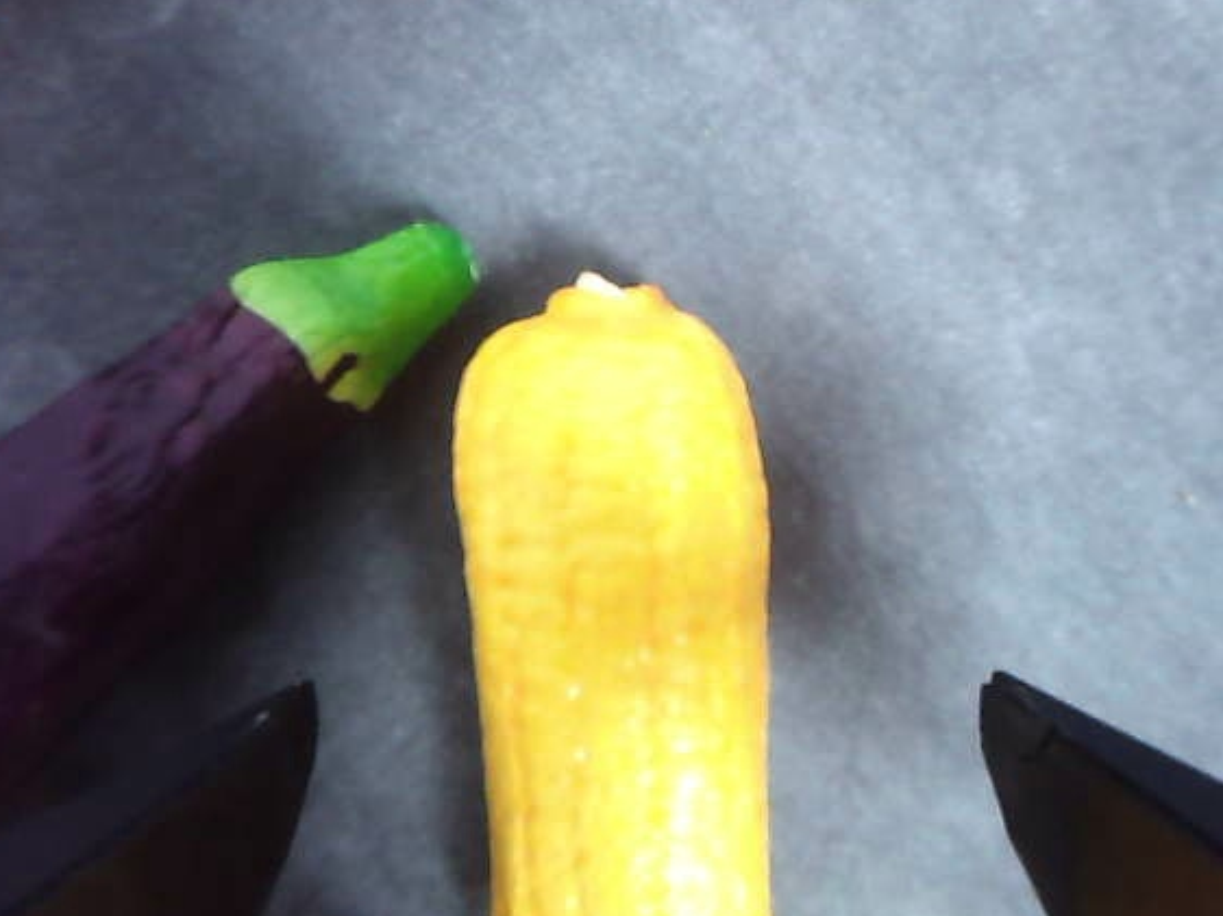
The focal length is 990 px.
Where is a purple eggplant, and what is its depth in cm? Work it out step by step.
Position in the image: (136, 490)
Edges: (47, 405), (225, 565)
Size in pixels = sqrt((225 - 47)^2 + (565 - 405)^2) = 239 px
True size ≈ 3.2 cm
Depth = focal length * true size / size in pixels = 990 * 3.2 / 239 = 13.3 cm
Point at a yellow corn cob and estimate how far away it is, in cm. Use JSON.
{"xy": [619, 662], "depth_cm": 12.6}
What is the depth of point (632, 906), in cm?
12.9
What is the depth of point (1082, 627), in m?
0.170
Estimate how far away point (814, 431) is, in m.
0.166
